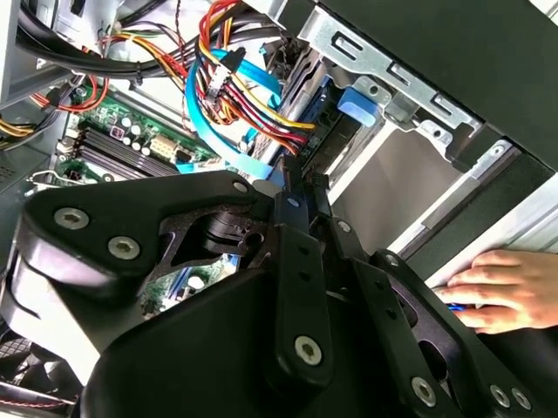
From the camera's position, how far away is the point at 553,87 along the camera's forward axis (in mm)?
126

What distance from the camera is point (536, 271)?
36.5cm

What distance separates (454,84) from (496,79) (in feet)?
0.049

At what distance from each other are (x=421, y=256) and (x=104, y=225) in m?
0.150

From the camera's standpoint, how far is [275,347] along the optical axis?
0.062 m

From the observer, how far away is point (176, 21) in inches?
9.35

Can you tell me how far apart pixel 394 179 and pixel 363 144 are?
9.5 cm

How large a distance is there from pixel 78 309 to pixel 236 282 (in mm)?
33

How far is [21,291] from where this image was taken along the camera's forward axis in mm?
71

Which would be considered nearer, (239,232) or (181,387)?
(181,387)

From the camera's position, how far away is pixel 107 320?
0.217ft

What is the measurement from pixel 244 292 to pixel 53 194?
0.151 ft

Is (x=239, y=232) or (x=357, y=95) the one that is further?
(x=357, y=95)

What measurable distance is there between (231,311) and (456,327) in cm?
6.7

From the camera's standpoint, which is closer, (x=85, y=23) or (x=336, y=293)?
(x=336, y=293)

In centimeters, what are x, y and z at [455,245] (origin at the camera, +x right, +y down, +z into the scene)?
(8.7, 1.9, 16.8)

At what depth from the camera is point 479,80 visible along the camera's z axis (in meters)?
0.126

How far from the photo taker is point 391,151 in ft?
0.901

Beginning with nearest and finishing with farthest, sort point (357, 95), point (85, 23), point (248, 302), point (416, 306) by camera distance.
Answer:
point (248, 302) → point (416, 306) → point (357, 95) → point (85, 23)

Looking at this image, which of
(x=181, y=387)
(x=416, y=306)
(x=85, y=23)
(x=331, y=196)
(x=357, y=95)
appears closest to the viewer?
(x=181, y=387)

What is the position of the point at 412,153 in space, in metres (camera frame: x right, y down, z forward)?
(0.094, -0.037, 0.240)

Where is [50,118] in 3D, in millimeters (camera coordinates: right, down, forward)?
(-197, -77, 296)

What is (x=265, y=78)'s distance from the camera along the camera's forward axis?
192mm
